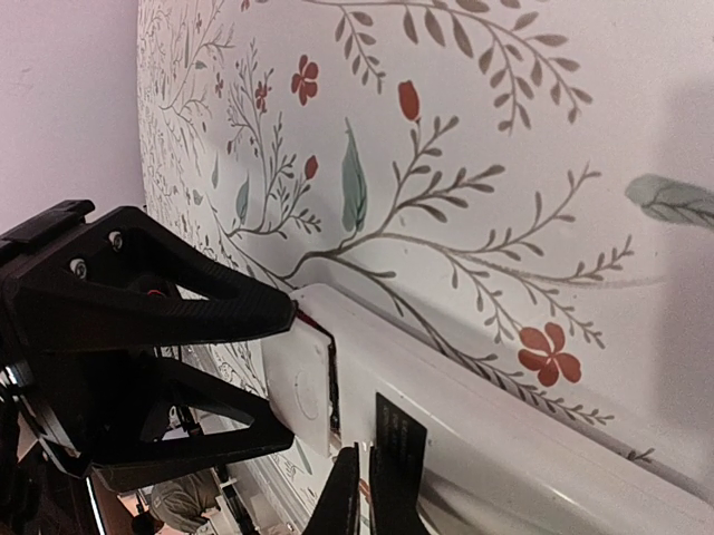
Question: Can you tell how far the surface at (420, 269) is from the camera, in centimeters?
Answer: 9.2 centimeters

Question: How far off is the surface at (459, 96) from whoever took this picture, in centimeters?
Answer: 7.0 centimeters

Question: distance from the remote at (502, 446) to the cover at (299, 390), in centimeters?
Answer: 7.0 centimeters

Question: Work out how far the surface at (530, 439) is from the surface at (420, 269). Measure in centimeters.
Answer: 4.8 centimeters

